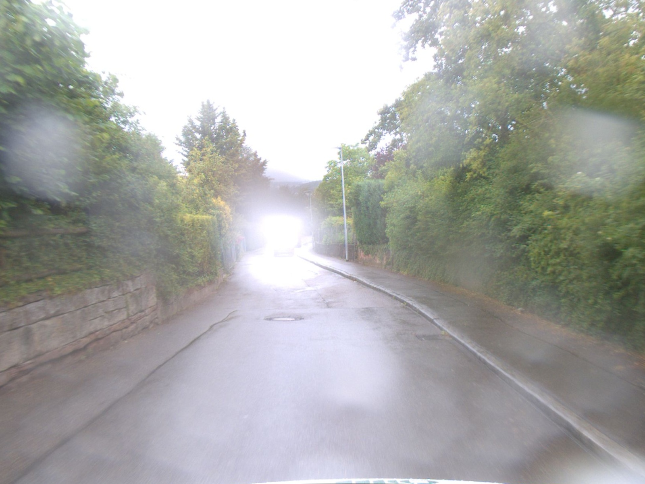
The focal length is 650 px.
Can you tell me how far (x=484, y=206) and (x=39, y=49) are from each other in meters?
8.21

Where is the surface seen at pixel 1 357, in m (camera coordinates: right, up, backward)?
(-3.05, -1.04, -6.35)

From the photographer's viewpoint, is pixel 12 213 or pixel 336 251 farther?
pixel 336 251

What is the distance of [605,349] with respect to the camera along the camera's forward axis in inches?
298

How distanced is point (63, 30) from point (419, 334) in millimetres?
6761

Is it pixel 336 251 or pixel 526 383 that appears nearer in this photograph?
pixel 526 383

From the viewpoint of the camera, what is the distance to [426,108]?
13.5 m

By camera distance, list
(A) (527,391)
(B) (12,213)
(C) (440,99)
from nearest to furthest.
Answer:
1. (A) (527,391)
2. (B) (12,213)
3. (C) (440,99)

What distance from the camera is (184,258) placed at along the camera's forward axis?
14111mm

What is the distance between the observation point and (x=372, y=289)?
19.5m

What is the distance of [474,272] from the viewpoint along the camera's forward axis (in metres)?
15.0

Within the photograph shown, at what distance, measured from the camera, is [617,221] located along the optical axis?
6.99 m

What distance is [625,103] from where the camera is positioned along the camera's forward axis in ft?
26.6

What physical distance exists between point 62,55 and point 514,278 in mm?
8238

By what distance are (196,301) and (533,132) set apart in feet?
29.9

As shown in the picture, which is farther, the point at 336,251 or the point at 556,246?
the point at 336,251

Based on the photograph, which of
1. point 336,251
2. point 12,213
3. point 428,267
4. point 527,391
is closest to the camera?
point 527,391

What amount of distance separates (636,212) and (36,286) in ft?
21.4

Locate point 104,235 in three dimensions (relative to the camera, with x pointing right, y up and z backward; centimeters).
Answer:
(-318, 9, -966)

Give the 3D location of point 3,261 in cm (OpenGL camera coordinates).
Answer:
(-325, -19, -681)

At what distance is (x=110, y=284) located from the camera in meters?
9.44

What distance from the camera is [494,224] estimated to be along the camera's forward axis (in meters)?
11.4

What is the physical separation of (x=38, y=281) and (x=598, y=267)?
6.53 meters
